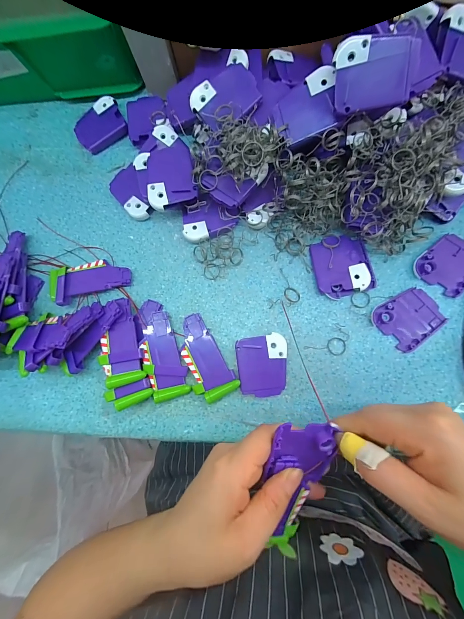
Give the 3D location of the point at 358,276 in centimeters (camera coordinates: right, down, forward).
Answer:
(12.9, -3.4, 27.4)

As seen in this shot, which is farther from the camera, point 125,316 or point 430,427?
point 125,316

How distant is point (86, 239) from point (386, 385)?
1.201 ft

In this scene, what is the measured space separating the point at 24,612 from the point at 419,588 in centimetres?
33.9

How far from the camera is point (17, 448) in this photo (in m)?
0.68

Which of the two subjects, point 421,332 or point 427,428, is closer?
point 427,428

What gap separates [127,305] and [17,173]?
23.0 centimetres

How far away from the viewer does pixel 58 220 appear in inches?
12.69

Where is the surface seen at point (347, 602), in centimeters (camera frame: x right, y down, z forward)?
(7.4, 18.8, 17.3)

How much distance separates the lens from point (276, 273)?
0.29 meters

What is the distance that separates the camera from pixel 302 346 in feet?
0.92

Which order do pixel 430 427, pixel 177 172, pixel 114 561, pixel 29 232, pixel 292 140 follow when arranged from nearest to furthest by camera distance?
pixel 430 427 → pixel 114 561 → pixel 292 140 → pixel 177 172 → pixel 29 232

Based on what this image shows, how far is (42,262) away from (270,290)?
0.27m

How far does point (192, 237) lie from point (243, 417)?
19.8 cm

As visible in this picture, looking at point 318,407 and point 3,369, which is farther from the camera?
point 3,369

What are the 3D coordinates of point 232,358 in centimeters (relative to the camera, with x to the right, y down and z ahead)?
(0.0, 5.2, 28.5)

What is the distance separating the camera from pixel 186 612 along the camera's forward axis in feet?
0.61

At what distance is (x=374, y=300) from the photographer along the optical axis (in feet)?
0.92

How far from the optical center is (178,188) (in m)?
0.28

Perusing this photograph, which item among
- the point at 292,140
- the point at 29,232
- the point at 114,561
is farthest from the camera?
the point at 29,232

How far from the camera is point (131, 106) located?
0.32 m

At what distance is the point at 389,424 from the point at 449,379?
0.14m

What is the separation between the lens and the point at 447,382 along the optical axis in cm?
26.3
